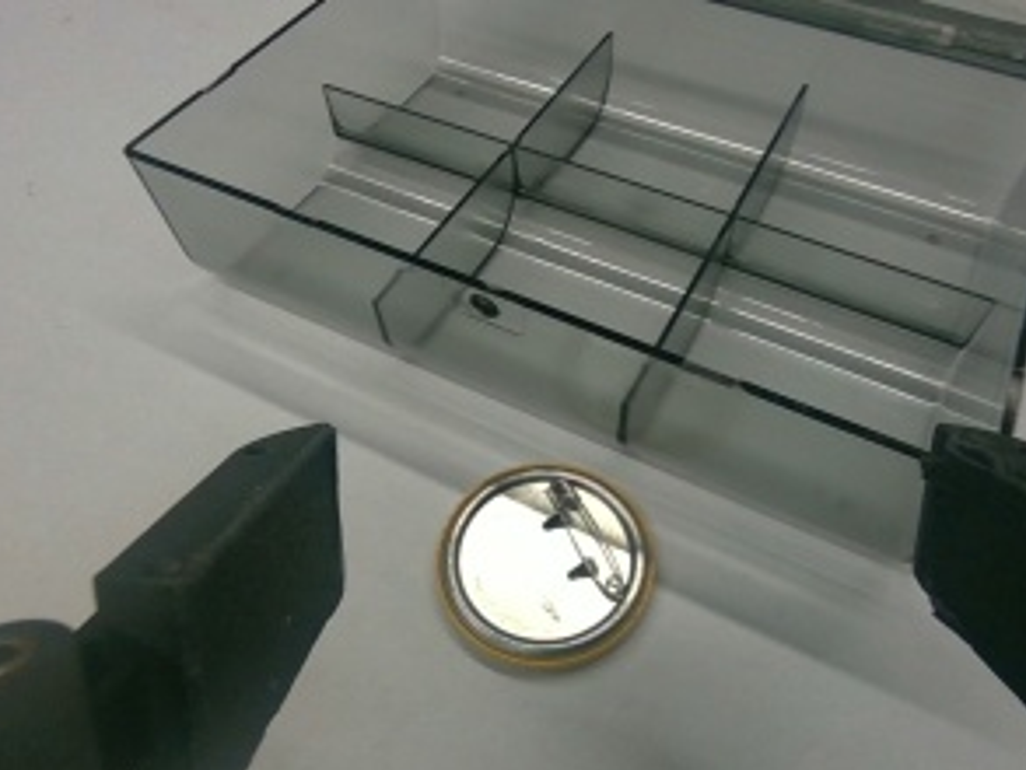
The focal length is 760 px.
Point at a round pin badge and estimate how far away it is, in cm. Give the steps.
Location: (548, 565)
Opposite edges: (439, 568), (653, 568)
Apparent size = 653 − 439 = 214 px
Real size ≈ 4.3 cm
Distance from the camera = focal length × real size ÷ apparent size = 760 × 4.3 ÷ 214 = 15.3 cm
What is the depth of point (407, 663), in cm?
14.6
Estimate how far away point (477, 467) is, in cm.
16.9
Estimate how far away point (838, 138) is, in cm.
22.1
